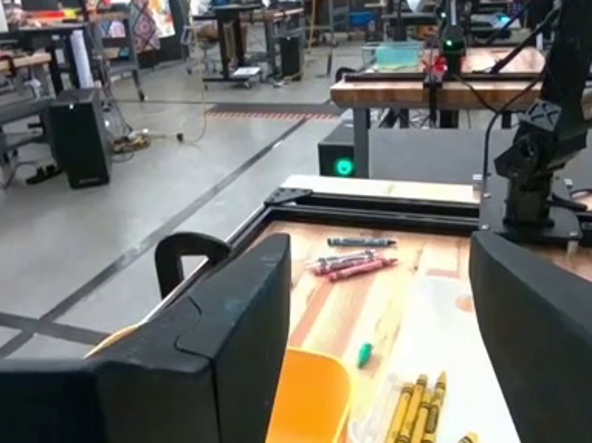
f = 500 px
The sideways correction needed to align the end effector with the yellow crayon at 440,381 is 8 cm to the right.
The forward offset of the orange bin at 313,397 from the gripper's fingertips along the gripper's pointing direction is 19 cm.
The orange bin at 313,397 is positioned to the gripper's left.
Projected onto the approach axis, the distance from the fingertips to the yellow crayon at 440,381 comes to 25 cm.
